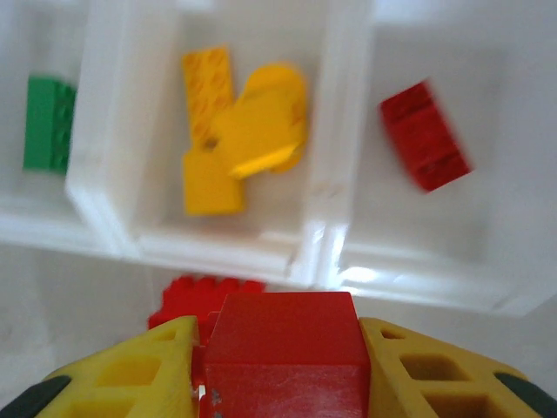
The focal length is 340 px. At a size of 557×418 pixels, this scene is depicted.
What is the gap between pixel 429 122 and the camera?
210 millimetres

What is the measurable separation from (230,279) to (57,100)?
0.17 m

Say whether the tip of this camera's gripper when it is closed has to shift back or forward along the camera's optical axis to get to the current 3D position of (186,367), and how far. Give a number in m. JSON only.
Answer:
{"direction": "back", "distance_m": 0.026}

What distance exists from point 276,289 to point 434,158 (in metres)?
0.13

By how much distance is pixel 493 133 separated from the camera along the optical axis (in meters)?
0.22

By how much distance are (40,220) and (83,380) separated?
18.6 cm

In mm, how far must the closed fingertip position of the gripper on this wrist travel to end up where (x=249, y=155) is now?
105

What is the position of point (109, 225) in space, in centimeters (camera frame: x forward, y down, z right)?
(18.9, 0.9, -9.2)

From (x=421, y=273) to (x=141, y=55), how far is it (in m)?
0.20

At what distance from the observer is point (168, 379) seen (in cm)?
6.2

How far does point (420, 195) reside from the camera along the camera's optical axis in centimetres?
22.9

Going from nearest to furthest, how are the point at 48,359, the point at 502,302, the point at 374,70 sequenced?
the point at 502,302, the point at 374,70, the point at 48,359

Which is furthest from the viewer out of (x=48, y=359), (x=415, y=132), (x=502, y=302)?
(x=48, y=359)

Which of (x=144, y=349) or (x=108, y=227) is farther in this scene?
(x=108, y=227)

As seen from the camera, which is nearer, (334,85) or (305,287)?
(334,85)

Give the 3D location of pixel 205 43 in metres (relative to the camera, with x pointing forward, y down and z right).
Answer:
(0.244, -0.120, -0.049)

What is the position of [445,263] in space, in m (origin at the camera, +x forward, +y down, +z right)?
(0.226, 0.035, 0.114)

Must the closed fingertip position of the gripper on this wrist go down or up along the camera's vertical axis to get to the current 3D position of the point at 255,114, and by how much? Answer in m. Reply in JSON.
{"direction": "up", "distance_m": 0.084}

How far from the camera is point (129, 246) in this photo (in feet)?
0.67

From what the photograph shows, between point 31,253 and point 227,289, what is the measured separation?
0.16 m

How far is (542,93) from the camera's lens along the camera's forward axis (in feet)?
0.73

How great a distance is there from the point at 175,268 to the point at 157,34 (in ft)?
0.50

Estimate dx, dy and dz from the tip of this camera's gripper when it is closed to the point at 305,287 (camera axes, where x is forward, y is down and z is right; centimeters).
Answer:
(14.3, 1.9, 2.0)

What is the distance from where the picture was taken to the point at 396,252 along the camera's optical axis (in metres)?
0.23

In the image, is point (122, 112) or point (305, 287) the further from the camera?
point (305, 287)

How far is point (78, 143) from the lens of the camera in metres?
0.17

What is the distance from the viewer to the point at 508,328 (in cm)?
22.4
